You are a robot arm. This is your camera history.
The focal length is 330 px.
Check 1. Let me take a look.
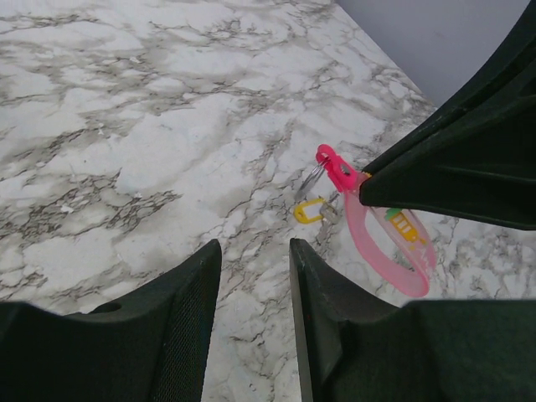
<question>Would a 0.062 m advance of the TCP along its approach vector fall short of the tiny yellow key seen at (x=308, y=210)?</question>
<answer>Yes.</answer>
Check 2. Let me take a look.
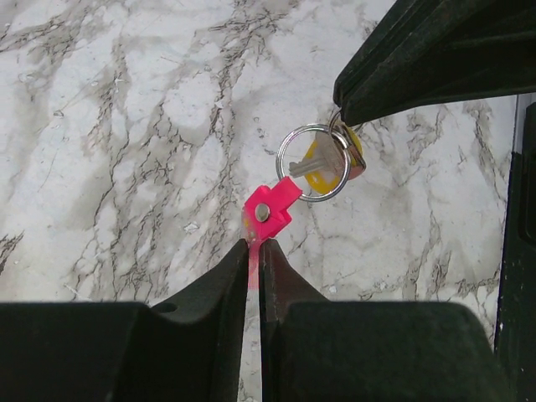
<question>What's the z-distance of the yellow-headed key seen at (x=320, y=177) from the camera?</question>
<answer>0.140 m.</answer>
